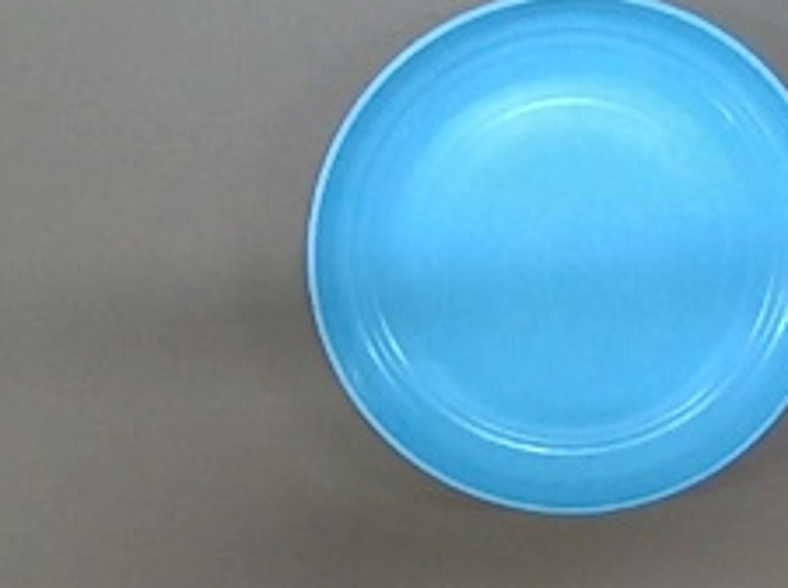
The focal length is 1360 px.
Width-wise, the blue plate located at (576, 239) comes in at 19.5 cm.
